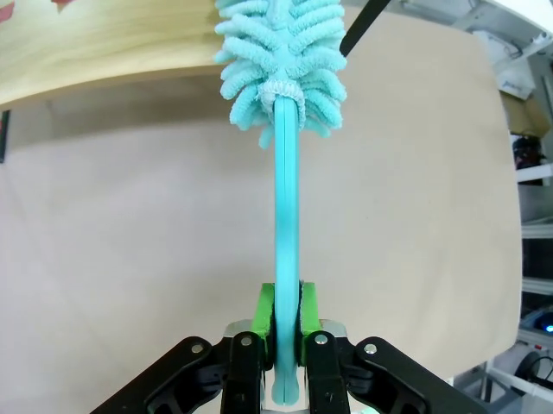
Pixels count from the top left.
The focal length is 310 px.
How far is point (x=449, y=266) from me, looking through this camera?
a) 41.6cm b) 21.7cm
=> a)
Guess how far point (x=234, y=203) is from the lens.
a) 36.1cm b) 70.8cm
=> a)
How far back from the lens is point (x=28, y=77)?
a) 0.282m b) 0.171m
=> b)
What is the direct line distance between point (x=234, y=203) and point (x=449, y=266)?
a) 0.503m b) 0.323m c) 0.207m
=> b)
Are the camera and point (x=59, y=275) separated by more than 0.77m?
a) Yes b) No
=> b)
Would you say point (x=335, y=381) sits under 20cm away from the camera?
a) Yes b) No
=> a)
